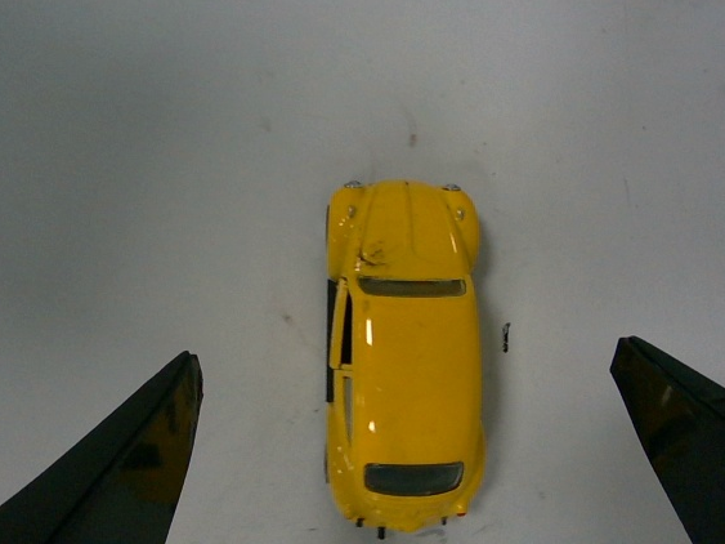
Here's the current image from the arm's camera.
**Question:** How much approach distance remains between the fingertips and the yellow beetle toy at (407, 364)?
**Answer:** Estimated 0.9 inches.

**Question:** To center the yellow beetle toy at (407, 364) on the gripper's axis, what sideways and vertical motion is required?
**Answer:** Shift 0.3 inches right and 1.0 inches down.

